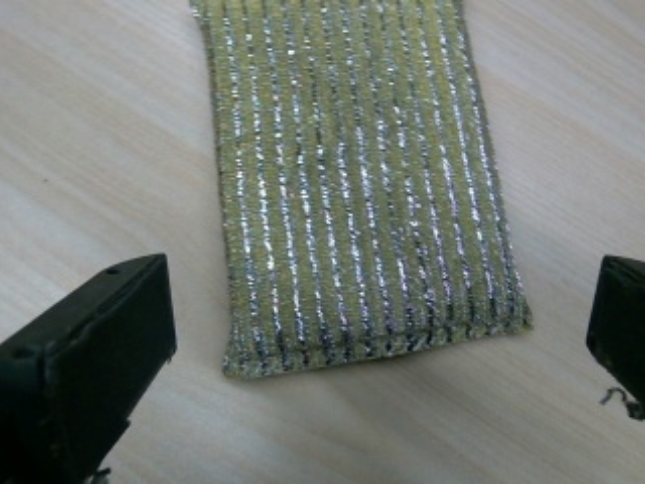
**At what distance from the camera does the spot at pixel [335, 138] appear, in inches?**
6.0 in.

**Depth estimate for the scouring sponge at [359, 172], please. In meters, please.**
0.149 m.

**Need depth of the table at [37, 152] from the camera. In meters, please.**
0.155 m.

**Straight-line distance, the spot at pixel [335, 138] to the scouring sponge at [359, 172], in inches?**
0.6 in.

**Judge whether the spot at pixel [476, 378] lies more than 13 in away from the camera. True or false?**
False.

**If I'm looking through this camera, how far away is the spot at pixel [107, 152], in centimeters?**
15.5 cm.

